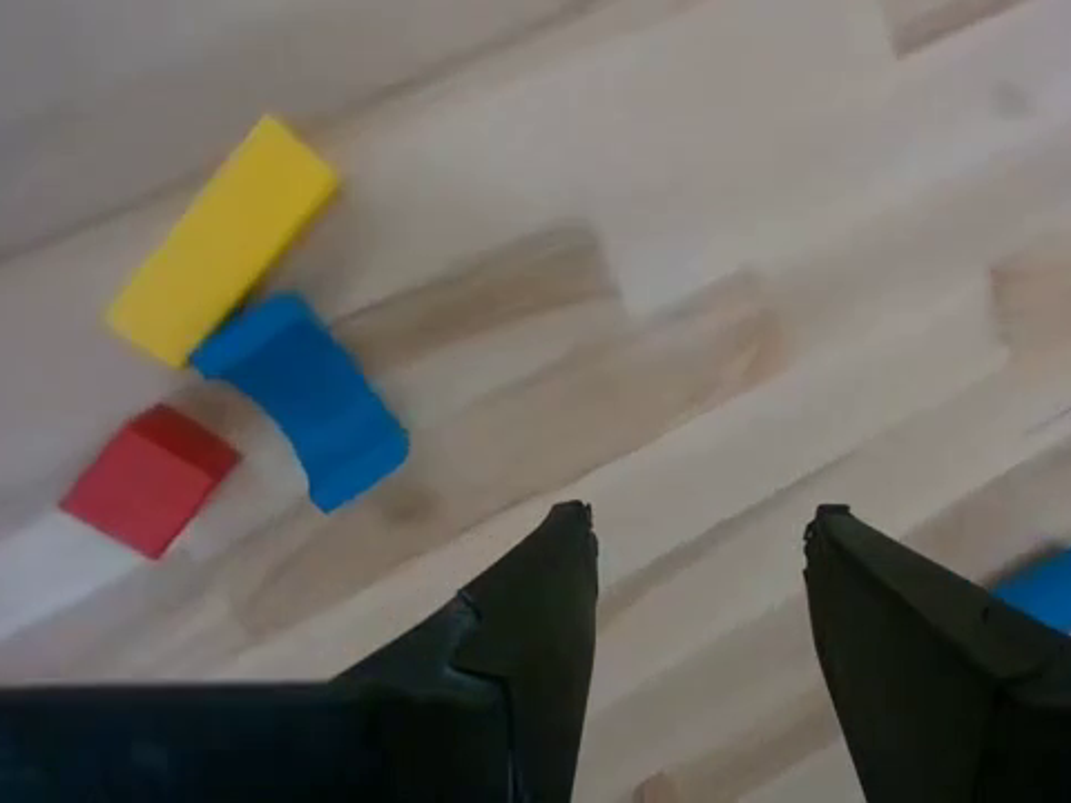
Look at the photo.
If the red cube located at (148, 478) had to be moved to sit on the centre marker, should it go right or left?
Right
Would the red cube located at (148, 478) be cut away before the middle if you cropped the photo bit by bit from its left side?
Yes
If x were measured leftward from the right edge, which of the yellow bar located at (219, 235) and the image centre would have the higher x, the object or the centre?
The object
